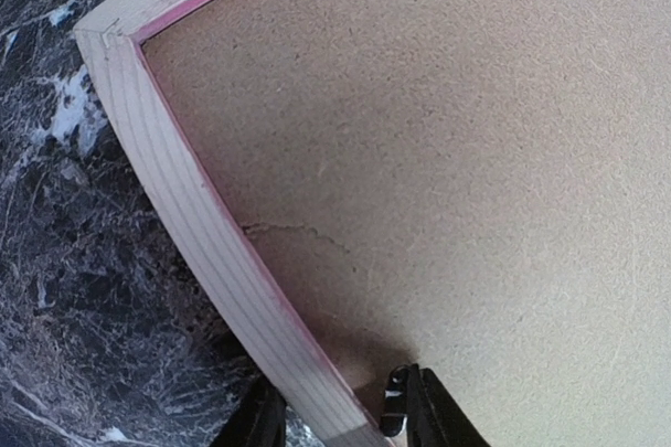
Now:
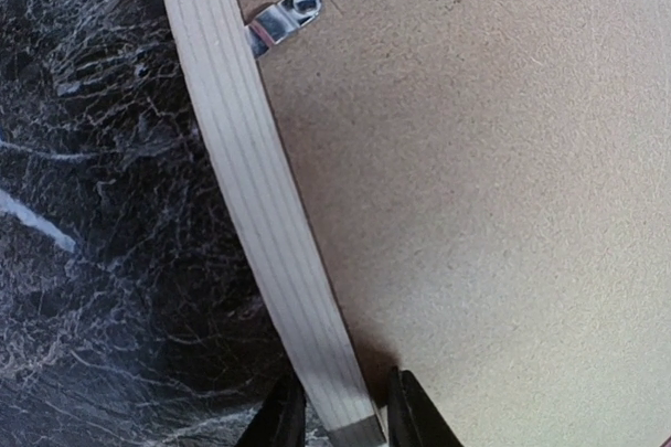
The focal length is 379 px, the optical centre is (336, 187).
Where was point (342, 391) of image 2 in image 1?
moved
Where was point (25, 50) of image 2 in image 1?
[121, 380]
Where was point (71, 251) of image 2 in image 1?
out of view
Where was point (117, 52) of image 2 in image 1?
[206, 386]
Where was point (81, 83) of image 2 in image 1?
[183, 406]
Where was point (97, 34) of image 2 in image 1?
[183, 373]
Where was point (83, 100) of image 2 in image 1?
[190, 417]
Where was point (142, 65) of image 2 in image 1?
[232, 394]
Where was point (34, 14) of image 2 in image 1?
[115, 353]
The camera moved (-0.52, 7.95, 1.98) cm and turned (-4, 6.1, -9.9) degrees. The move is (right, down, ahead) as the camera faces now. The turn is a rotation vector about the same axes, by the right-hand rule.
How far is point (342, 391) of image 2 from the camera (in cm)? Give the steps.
Same point in image 1: it moved, so can't triangulate
Estimated depth ≈ 9.1 cm
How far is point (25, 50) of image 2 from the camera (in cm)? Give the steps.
Same point in image 1: (121, 380)
Lens distortion: too large to triangulate
Estimated depth ≈ 7.4 cm
